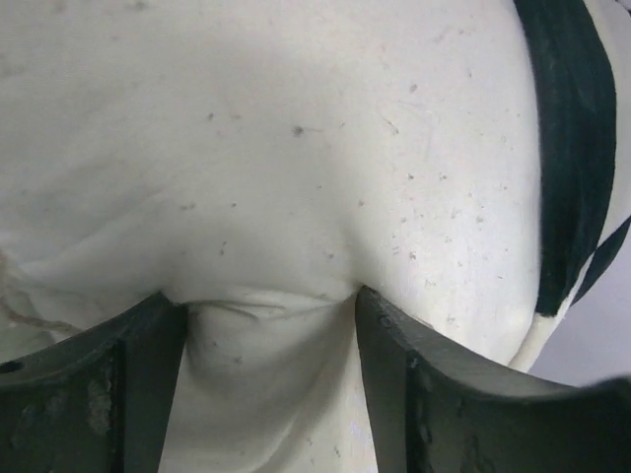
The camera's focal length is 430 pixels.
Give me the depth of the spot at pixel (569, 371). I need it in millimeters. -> About 718 millimeters
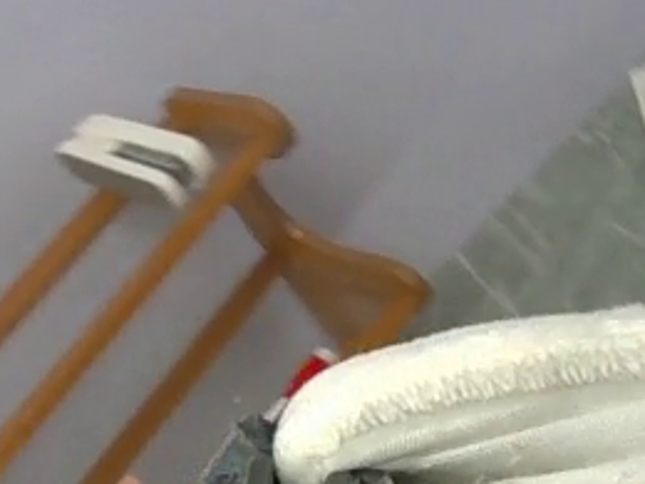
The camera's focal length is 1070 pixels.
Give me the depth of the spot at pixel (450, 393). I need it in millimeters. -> About 122 millimeters
